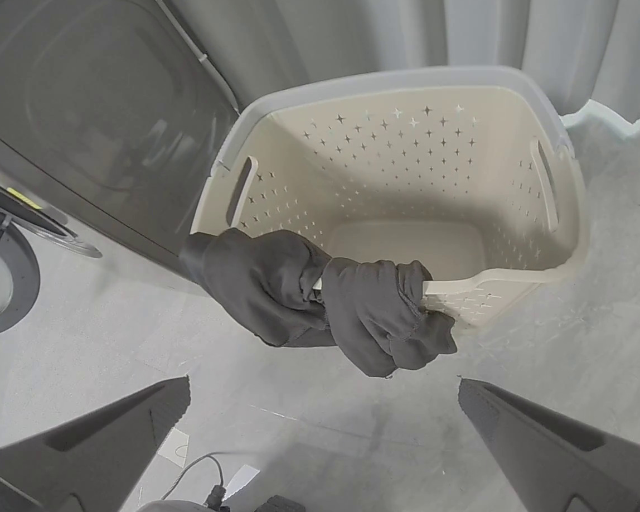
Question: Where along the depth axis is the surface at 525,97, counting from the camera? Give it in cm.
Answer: 24.9 centimeters

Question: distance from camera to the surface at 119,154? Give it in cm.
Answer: 36.5 centimeters

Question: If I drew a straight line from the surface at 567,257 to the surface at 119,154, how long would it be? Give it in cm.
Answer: 55.2 centimeters

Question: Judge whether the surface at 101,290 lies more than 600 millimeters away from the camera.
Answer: Yes

